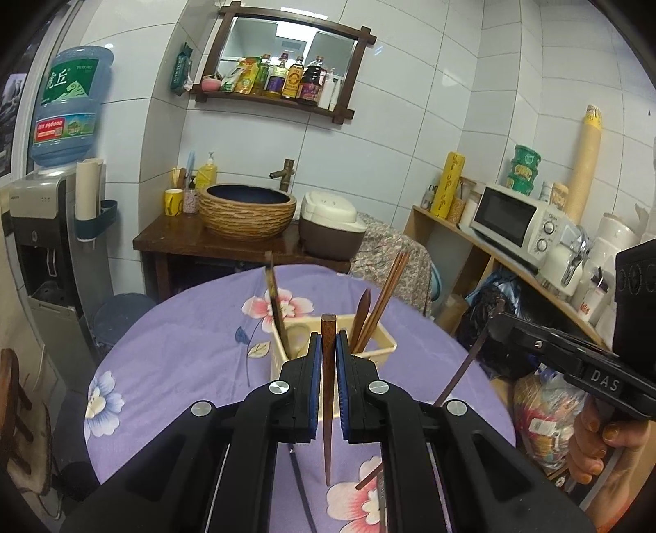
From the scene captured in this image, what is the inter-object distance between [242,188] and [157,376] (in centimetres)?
90.7

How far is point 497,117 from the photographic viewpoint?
0.918m

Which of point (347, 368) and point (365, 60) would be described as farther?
point (365, 60)

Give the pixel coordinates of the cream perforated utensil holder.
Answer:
(381, 349)

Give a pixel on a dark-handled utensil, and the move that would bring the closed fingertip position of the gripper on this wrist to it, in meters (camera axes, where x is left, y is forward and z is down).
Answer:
(273, 296), offset (0.060, 0.139, -0.012)

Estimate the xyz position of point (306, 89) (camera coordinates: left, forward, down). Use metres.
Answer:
(0.096, 0.848, -0.783)

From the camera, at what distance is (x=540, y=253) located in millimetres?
689

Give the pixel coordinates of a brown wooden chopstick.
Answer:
[328, 409]

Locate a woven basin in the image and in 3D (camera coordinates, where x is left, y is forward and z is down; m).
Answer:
[247, 211], at (0.259, 0.759, -0.205)

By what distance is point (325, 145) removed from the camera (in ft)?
3.623

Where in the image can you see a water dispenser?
(44, 229)

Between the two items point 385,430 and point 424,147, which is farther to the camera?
point 424,147

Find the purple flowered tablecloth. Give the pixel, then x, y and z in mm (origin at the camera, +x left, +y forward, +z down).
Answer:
[183, 349], at (253, 375, 129)

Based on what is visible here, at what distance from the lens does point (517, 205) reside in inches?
31.47

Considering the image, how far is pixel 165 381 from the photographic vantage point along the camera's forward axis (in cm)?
30.5

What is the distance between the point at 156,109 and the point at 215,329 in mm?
784

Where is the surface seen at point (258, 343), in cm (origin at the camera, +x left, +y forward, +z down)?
(13.1, 44.3, 12.6)

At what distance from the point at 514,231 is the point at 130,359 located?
125.0 cm

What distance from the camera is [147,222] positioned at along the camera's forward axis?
2.518 ft

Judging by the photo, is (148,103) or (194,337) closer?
(194,337)

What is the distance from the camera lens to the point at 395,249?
3.028 feet

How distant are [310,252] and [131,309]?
71.4cm

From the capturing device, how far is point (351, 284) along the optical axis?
28.10 inches
